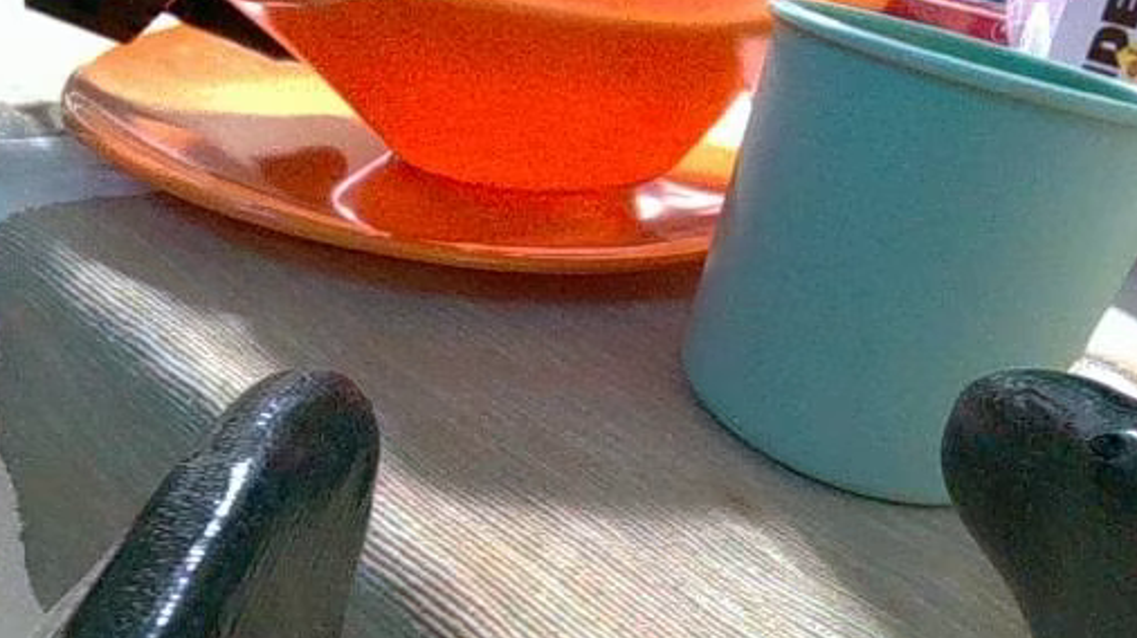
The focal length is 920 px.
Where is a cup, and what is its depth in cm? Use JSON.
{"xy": [947, 198], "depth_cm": 14.7}
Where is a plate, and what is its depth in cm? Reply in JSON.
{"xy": [237, 131], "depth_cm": 26.1}
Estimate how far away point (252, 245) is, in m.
0.213
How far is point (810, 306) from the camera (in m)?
0.167
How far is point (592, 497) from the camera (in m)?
0.157
